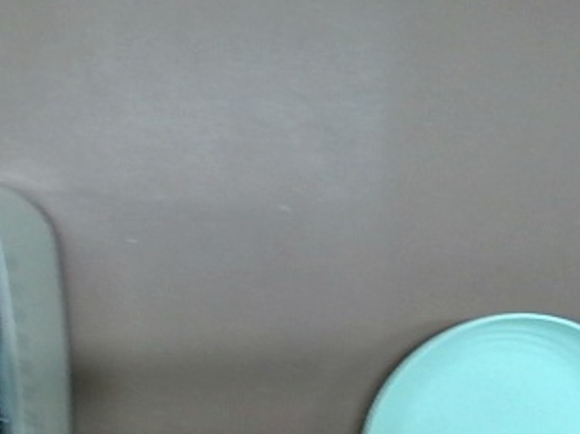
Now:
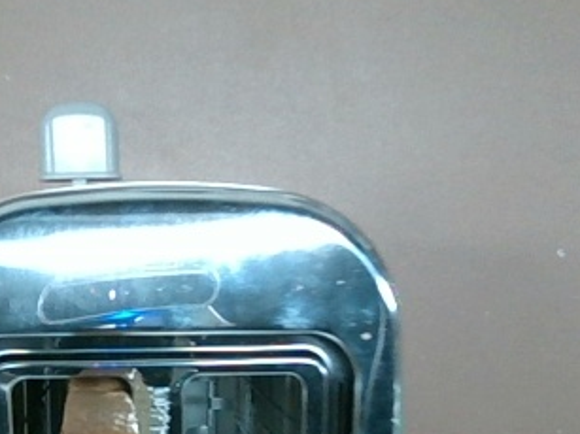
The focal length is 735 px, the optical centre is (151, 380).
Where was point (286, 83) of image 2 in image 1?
[50, 81]
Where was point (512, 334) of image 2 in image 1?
[249, 276]
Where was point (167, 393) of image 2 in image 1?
out of view
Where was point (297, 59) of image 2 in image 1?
[57, 61]
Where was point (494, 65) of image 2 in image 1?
[216, 57]
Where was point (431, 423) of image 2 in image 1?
[188, 349]
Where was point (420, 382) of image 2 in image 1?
[176, 315]
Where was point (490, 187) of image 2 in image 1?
[221, 156]
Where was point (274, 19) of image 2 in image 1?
[37, 31]
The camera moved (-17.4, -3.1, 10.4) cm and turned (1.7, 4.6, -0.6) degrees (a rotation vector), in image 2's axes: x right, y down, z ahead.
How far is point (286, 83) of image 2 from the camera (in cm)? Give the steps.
Same point in image 1: (50, 81)
Lens distortion: small
Corrected for the turn = (50, 81) rotated by (-1.7, -4.6, 0.6) degrees = (-6, 101)
Disparity in x = -6 - 286 = -292 px
Pixels from centre = -6 - 151 = -157 px
Depth = (focal length * move right - pixels from centre * move ahead) / disparity = (735 * (-17.4) - (-157) * 10.4) / (-292) = (-12789 - (-1632.8)) / (-292) = -11156.2 / (-292) = 38.2 cm
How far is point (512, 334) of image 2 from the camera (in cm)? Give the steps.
Same point in image 1: (249, 276)
Lens distortion: small
Corrected for the turn = (249, 276) rotated by (-1.7, -4.6, 0.6) degrees = (190, 300)
Disparity in x = 190 - 512 = -322 px
Pixels from centre = 190 - 151 = 39 px
Depth = (focal length * move right - pixels from centre * move ahead) / disparity = (735 * (-17.4) - 39 * 10.4) / (-322) = (-12789 - 405.6) / (-322) = -13194.6 / (-322) = 41.0 cm
